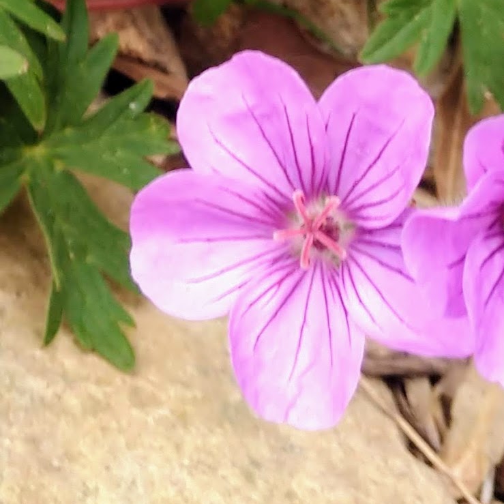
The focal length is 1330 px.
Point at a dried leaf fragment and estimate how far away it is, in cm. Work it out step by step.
Position in the image: (478, 430)
Opposite edges: (468, 489), (485, 380)
Apparent size = √((485 - 468)² + (489 - 380)²) = 110 px
Actual size ≈ 1.2 cm
Distance = focal length × actual size / apparent size = 1330 × 1.2 / 110 = 14.5 cm
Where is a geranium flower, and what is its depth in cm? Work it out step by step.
Position in the image: (291, 228)
Opposite edges: (277, 60), (309, 427)
Apparent size = √((309 - 277)² + (427 - 60)²) = 368 px
Actual size ≈ 3.4 cm
Distance = focal length × actual size / apparent size = 1330 × 3.4 / 368 = 12.3 cm
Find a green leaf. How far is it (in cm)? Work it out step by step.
Position in the image: (82, 262)
Opposite edges: (48, 160), (116, 367)
Apparent size = √((116 - 48)² + (367 - 160)²) = 218 px
Actual size ≈ 2.3 cm
Distance = focal length × actual size / apparent size = 1330 × 2.3 / 218 = 14.0 cm
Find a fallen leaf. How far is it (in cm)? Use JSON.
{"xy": [138, 31], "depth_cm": 15.6}
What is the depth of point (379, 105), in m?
0.12
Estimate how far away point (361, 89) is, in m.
0.12
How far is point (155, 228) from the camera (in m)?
0.12
